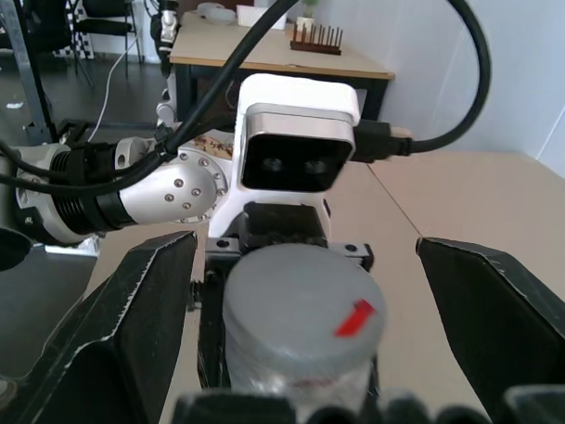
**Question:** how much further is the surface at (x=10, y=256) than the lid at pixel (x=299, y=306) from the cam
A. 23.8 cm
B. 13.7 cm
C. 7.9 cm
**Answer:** B

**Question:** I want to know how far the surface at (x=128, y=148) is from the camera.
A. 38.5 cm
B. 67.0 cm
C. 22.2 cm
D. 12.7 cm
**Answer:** C

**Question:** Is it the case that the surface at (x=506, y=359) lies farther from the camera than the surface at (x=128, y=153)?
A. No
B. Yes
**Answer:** A

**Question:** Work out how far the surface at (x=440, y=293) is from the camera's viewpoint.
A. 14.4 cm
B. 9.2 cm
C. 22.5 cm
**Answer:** B

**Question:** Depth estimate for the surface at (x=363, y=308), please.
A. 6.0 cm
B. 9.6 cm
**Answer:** B

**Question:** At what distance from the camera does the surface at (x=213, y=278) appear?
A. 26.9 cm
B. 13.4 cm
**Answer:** B

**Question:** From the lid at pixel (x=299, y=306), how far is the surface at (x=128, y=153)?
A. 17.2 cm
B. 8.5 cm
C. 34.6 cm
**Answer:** A

